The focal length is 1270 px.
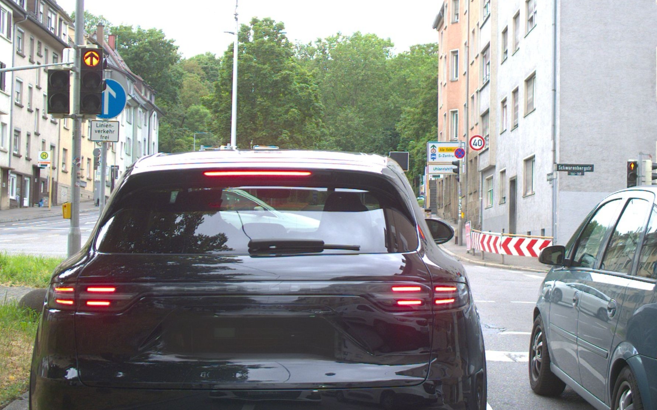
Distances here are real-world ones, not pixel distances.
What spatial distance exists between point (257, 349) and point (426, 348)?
663mm

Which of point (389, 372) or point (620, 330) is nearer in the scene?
point (389, 372)

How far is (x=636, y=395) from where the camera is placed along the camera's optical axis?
670cm

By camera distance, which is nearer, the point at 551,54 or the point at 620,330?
the point at 620,330

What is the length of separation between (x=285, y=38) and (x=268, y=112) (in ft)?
13.2

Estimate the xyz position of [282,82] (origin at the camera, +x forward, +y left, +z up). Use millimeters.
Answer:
(61168, 2210, 5857)

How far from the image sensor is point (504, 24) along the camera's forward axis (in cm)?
5033

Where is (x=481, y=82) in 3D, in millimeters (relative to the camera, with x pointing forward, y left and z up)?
(59853, -7237, 5762)

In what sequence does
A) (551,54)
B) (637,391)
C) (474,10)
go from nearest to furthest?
(637,391) → (551,54) → (474,10)

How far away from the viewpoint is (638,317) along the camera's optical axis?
21.9 ft

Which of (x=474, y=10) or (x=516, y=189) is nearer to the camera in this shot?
(x=516, y=189)

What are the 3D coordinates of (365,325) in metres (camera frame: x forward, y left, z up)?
(4.93, -0.14, -0.46)

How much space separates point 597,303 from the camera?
7.65 meters

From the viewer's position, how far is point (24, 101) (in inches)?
2865

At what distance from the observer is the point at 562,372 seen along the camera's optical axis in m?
8.99

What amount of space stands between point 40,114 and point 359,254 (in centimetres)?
7413

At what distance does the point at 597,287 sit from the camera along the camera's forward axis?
788 centimetres

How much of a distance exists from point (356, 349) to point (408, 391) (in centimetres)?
27

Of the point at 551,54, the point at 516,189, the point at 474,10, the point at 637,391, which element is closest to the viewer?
the point at 637,391

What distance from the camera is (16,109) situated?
69.3 m

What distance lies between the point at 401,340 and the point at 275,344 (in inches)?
19.0

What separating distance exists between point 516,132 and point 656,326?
41.6 meters

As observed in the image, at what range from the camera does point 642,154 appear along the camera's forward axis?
36000mm
